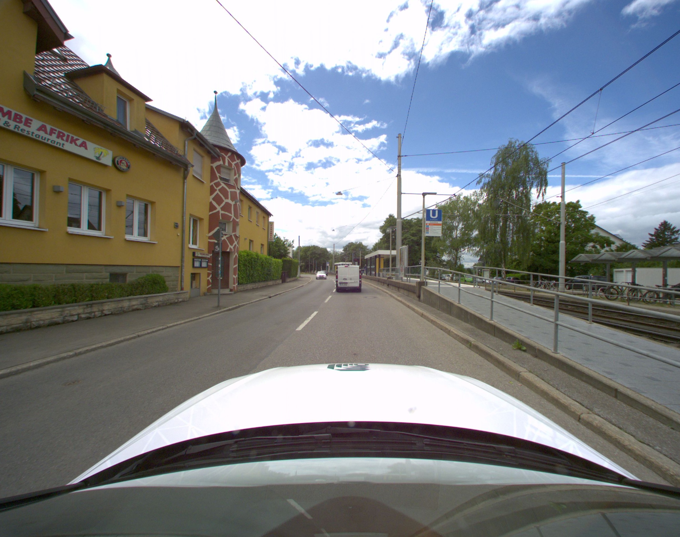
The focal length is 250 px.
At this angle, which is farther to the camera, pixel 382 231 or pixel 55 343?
pixel 382 231

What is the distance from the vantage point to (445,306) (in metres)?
8.14

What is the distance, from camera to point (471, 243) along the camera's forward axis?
38.1m

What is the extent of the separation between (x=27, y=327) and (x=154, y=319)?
239 cm

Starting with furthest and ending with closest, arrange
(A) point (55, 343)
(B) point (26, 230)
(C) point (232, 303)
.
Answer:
(C) point (232, 303) → (B) point (26, 230) → (A) point (55, 343)

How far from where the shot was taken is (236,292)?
50.6 feet

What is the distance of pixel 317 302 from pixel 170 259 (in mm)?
6591

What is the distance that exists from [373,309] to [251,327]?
15.5 ft

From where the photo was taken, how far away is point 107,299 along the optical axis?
315 inches

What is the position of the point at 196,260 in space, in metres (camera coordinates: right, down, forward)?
(-7.39, -0.34, 12.70)

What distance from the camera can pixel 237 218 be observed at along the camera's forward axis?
15311 millimetres

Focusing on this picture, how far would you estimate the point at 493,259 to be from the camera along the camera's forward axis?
87.2ft

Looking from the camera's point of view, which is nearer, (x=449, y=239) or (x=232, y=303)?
(x=232, y=303)

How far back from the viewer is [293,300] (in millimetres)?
13452

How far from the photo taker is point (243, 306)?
11116mm

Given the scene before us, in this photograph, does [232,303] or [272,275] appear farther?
[272,275]

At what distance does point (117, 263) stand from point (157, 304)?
1884 millimetres

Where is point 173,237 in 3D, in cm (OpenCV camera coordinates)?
(-742, -128, 1102)

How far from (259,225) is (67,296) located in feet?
71.9

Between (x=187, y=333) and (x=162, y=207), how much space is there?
22.5 feet

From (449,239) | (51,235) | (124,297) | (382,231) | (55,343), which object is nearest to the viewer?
(55,343)

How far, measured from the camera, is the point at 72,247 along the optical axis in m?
7.64

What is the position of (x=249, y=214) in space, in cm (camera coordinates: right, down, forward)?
(-962, -521, 2569)
